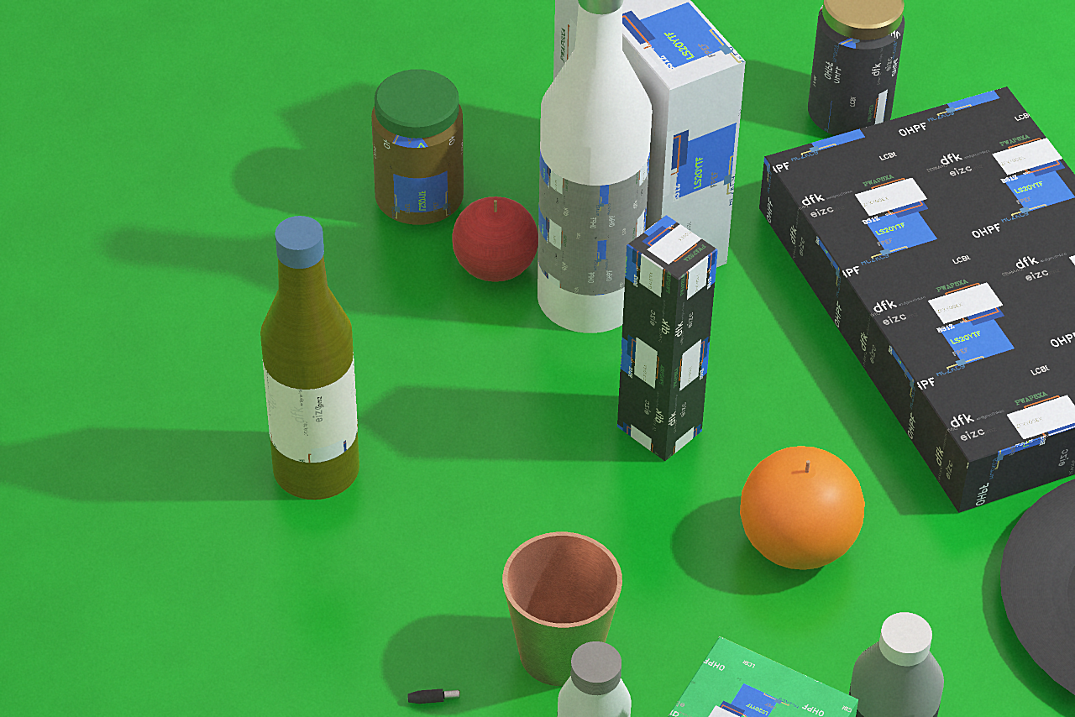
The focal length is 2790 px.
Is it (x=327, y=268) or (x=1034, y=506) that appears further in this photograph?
(x=327, y=268)

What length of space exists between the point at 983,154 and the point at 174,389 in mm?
618

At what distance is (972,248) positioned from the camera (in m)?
2.00

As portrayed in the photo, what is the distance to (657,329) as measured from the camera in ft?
6.06

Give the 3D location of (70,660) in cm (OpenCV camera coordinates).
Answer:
(-30.5, 19.7, 181.5)

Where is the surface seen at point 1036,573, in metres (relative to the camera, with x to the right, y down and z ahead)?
(0.333, 0.144, 1.858)

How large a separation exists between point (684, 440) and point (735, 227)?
21.9 cm

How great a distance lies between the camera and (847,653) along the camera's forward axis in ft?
5.99

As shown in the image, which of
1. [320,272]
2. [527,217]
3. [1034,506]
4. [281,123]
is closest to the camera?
[320,272]

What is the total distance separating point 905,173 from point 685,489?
0.31 m

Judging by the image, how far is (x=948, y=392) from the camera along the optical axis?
1904 mm

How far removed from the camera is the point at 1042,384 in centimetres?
191.0

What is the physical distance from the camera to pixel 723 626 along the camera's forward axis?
184.0 centimetres

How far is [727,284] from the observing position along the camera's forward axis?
2.05m

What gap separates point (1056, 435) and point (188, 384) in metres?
0.61

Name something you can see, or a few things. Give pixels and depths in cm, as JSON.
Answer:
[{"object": "jar", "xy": [417, 147], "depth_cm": 201.5}, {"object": "bottle", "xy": [899, 672], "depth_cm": 165.7}]

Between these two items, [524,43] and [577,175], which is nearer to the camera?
[577,175]

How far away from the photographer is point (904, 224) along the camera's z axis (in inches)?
79.17
